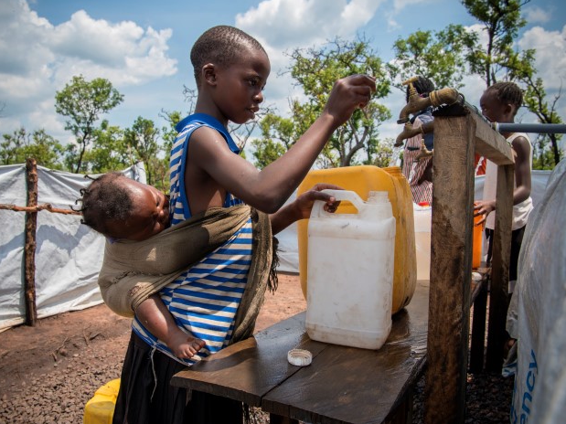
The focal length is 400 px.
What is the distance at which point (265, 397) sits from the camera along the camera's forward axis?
2.93ft

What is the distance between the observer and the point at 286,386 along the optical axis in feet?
3.13

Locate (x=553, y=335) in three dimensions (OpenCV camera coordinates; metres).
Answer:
(0.37, 0.17, 0.57)

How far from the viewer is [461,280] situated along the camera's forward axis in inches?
40.2

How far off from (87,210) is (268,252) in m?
0.60

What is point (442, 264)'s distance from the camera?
3.40 feet

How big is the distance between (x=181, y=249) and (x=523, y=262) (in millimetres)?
969

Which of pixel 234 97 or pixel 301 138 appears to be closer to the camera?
pixel 301 138

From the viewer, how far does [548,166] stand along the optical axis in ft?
62.2

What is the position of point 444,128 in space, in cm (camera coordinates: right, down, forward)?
(40, -21, 101)

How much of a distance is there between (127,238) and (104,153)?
26.3 m

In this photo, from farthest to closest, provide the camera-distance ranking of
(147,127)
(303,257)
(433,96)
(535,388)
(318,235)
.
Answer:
(147,127), (303,257), (318,235), (433,96), (535,388)

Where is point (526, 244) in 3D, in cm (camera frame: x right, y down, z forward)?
(69, 9, 117)

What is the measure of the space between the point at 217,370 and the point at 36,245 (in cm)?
435

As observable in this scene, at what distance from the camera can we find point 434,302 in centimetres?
106

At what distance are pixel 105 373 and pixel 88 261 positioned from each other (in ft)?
7.28

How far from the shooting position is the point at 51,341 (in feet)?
12.9

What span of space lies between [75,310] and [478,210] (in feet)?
15.5

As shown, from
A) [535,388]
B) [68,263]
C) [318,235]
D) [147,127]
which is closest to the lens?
[535,388]

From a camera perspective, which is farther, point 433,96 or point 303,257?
point 303,257

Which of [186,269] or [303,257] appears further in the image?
[303,257]

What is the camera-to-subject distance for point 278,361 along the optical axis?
1.10 m

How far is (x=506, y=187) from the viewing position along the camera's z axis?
2.42 metres
